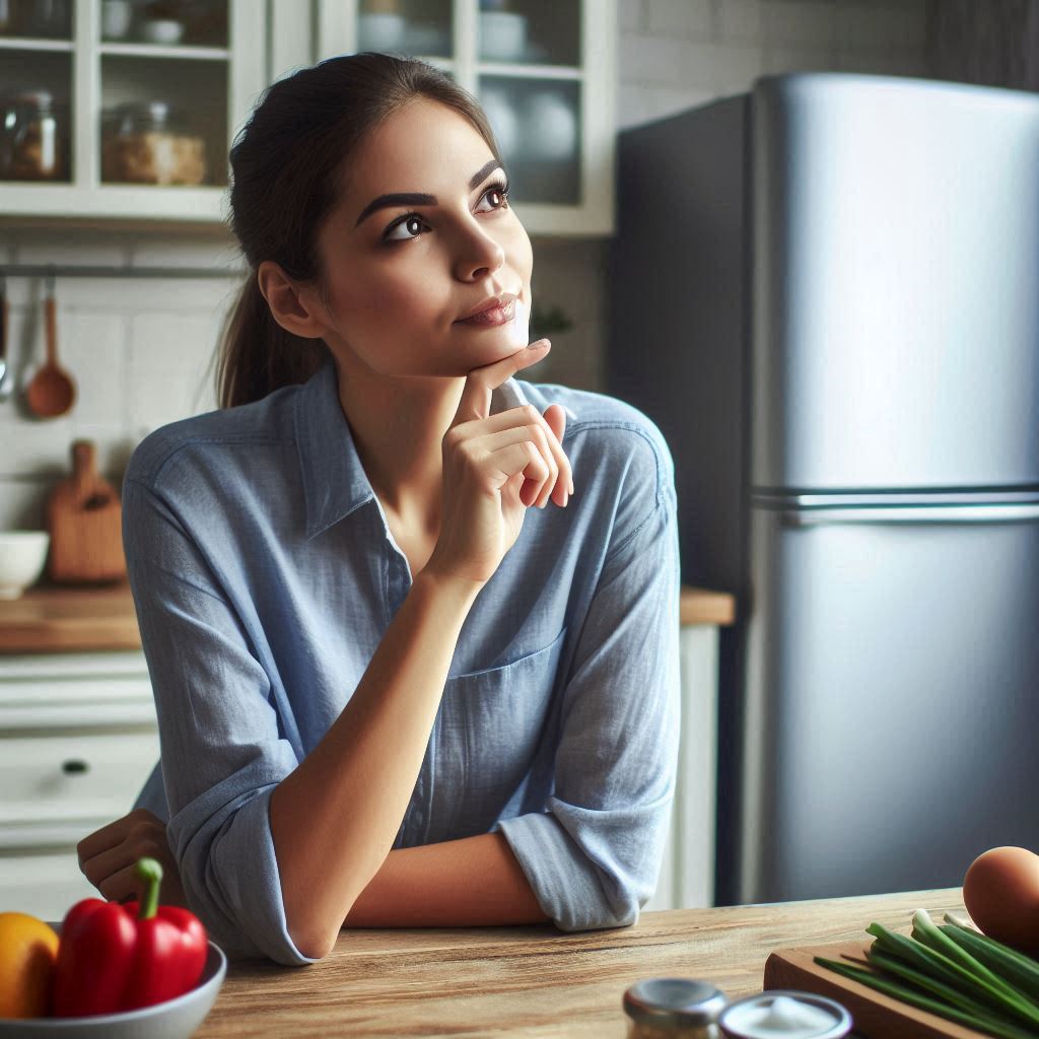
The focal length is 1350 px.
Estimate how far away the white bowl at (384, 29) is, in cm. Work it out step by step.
Opposite edges: (358, 32), (405, 32)
True span ≈ 9.1 cm
Span in pixels = 405 - 358 = 47 px
Depth = focal length · true span / span in pixels = 1350 · 9.1 / 47 = 261.4 cm
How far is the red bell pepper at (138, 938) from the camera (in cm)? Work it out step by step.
Opposite edges: (141, 860), (140, 1010)
True span ≈ 8.0 cm
Span in pixels = √((141 - 140)² + (1010 - 860)²) = 150 px
Depth = focal length · true span / span in pixels = 1350 · 8.0 / 150 = 72.0 cm
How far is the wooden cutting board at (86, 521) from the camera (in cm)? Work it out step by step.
Opposite edges: (84, 439), (87, 585)
True span ≈ 28.6 cm
Span in pixels = √((87 - 84)² + (585 - 439)²) = 146 px
Depth = focal length · true span / span in pixels = 1350 · 28.6 / 146 = 264.5 cm
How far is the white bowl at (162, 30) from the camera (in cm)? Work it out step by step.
Opposite edges: (140, 31), (184, 31)
True span ≈ 8.4 cm
Span in pixels = 184 - 140 = 44 px
Depth = focal length · true span / span in pixels = 1350 · 8.4 / 44 = 257.7 cm
